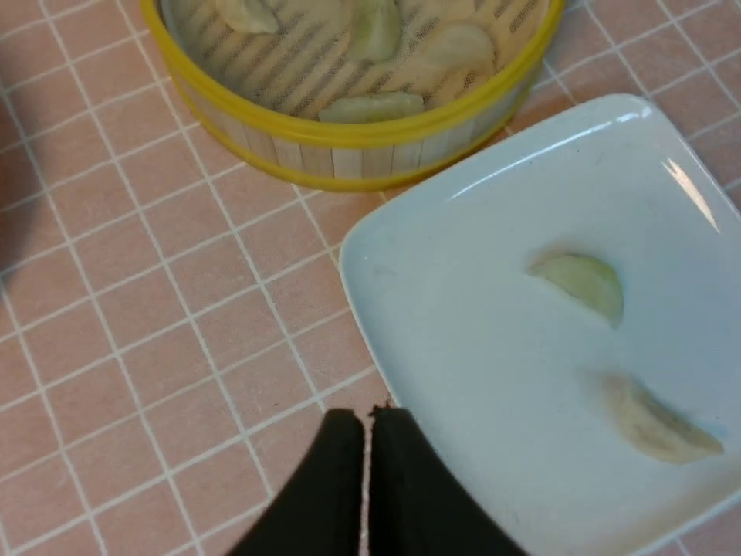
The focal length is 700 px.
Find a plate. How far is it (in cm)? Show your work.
Pixel: (472, 347)
Endpoints: (460, 163), (722, 511)
Size in pixels = √((722 - 460)² + (511 - 163)²) = 436 px
Real size ≈ 24.3 cm
Depth = focal length × real size / size in pixels = 700 × 24.3 / 436 = 39.0 cm
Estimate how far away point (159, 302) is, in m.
0.427
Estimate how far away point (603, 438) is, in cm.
39.8
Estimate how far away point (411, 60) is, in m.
0.418
